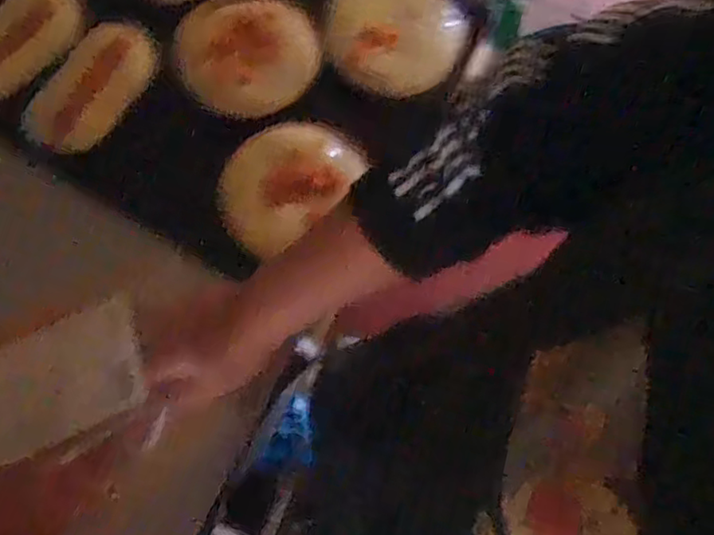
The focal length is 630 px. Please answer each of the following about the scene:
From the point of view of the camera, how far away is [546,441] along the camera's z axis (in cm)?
28.3

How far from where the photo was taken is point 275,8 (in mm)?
688

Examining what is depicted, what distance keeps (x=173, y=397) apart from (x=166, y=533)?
104mm

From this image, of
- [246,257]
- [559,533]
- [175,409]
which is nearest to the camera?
[559,533]

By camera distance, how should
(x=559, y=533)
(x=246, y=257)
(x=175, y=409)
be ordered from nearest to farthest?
(x=559, y=533), (x=175, y=409), (x=246, y=257)

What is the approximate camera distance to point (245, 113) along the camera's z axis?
0.65 metres

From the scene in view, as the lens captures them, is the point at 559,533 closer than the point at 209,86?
Yes

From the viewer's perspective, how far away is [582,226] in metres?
0.42

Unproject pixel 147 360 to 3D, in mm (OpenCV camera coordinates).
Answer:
(-171, 76, 502)

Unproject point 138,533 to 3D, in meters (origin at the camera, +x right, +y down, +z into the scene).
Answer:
(-0.171, 0.209, 0.481)

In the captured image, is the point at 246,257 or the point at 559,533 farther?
the point at 246,257

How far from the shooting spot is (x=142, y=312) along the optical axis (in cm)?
51.4

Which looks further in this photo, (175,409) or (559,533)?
(175,409)

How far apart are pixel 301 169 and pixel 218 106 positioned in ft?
0.38

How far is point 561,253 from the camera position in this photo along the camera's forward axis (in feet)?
1.44

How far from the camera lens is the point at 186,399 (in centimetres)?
50.3

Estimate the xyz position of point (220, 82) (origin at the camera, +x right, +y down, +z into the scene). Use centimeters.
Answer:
(-14.2, -19.2, 64.5)

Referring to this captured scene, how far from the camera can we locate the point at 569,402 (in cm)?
28.4

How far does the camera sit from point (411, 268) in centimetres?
47.1

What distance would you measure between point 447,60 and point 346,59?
110 mm

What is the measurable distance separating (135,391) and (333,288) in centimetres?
18.1

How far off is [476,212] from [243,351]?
214mm

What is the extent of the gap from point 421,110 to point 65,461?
0.51 m
